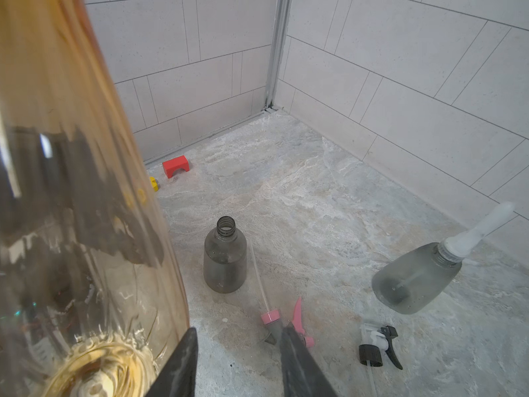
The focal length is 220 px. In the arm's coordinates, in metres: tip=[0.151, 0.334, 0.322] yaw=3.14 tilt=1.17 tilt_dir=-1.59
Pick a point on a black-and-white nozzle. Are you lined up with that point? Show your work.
Black-and-white nozzle: pixel (377, 343)
Spot straight below the gripper: (234, 393)
Error right in the image ≈ 0.242 m
Error up in the image ≈ 0.064 m
Image right, in the arm's axes = (cos(yaw), sin(yaw)) = (cos(3.14), sin(3.14)) = (-1.000, 0.002)
Image up, in the arm's axes = (-sin(yaw), cos(yaw)) = (-0.002, -1.000)
Move = error right × image right + error up × image up = 0.242 × (-1.000, 0.002) + 0.064 × (-0.002, -1.000) = (-0.242, -0.064) m
New position = tip + move = (0.151, 0.334) + (-0.242, -0.064) = (-0.091, 0.270) m
Length of the move = √((-0.242)² + (-0.064)²) = 0.250 m
Lined up (within 0.02 m)? 0.250 ≥ 0.02, so no
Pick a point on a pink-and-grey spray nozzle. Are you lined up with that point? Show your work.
Pink-and-grey spray nozzle: pixel (274, 325)
Spot straight below the gripper: (234, 393)
Error right in the image ≈ 0.065 m
Error up in the image ≈ 0.083 m
Image right, in the arm's axes = (cos(yaw), sin(yaw)) = (cos(3.14), sin(3.14)) = (-1.000, 0.002)
Image up, in the arm's axes = (-sin(yaw), cos(yaw)) = (-0.002, -1.000)
Move = error right × image right + error up × image up = 0.065 × (-1.000, 0.002) + 0.083 × (-0.002, -1.000) = (-0.065, -0.083) m
New position = tip + move = (0.151, 0.334) + (-0.065, -0.083) = (0.086, 0.251) m
Length of the move = √((-0.065)² + (-0.083)²) = 0.105 m
Lined up (within 0.02 m)? 0.105 ≥ 0.02, so no
